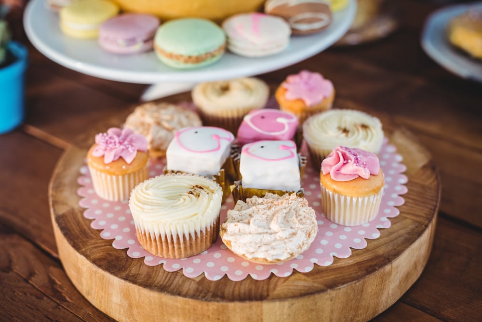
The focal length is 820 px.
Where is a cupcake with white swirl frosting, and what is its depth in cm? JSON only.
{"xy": [176, 214], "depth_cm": 57.5}
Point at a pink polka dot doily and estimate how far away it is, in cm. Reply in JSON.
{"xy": [236, 264], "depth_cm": 57.8}
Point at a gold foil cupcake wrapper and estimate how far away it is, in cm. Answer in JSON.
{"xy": [257, 192], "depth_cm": 61.8}
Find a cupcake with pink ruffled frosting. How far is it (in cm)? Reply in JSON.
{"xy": [351, 186], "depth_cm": 60.3}
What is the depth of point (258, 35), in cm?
64.8
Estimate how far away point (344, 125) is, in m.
0.677
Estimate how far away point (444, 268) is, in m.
0.634
